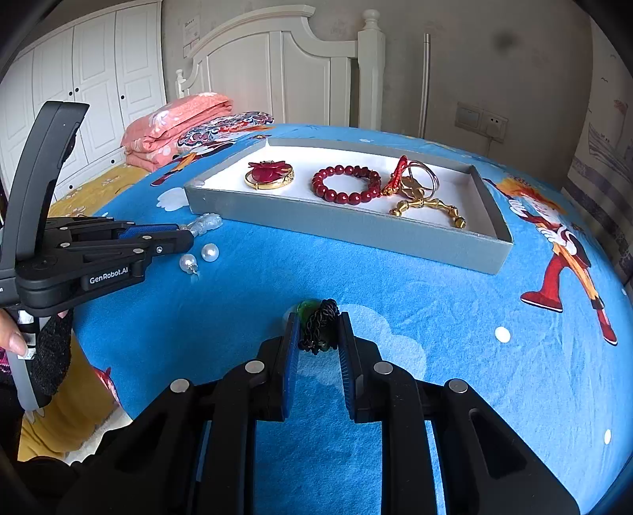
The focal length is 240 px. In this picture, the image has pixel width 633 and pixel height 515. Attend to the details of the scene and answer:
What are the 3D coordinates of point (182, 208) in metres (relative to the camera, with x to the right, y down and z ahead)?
(-0.156, -0.061, 0.244)

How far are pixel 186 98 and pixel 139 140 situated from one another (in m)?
0.337

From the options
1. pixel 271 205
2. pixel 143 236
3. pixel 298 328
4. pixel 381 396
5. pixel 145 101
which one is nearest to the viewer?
pixel 381 396

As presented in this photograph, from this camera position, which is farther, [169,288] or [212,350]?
[169,288]

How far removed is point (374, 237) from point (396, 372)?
11.6 cm

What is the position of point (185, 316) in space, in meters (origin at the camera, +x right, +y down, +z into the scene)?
(-0.086, 0.035, 0.138)

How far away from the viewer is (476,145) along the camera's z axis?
608 millimetres

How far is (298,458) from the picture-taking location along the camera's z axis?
0.080m

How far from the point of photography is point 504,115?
0.486 m

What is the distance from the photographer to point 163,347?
0.395 ft

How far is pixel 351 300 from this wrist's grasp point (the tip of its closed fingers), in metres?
0.029

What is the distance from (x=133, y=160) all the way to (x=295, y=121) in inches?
39.60

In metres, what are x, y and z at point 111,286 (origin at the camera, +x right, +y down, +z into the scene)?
(-0.112, 0.013, 0.097)

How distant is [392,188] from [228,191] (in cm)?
15.3

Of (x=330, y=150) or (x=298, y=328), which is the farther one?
(x=330, y=150)

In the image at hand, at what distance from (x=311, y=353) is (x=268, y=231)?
4.52 inches

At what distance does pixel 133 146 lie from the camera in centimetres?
93.7

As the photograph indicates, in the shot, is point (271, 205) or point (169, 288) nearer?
point (169, 288)

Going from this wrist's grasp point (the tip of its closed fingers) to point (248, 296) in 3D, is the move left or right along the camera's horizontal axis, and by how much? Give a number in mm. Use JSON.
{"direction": "left", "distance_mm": 46}

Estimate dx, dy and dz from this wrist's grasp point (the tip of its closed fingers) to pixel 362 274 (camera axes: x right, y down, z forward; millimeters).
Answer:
(28, -28, 33)

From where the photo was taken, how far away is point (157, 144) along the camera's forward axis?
0.844 metres

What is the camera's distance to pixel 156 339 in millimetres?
124

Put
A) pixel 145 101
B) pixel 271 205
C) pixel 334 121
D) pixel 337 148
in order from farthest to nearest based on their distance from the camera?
pixel 145 101
pixel 334 121
pixel 337 148
pixel 271 205

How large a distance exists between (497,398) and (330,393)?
92 mm

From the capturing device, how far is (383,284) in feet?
0.509

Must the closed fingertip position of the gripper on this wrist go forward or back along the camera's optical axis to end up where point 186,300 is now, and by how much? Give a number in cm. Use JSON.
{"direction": "forward", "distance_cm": 1.9}

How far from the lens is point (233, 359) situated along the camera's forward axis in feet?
0.387
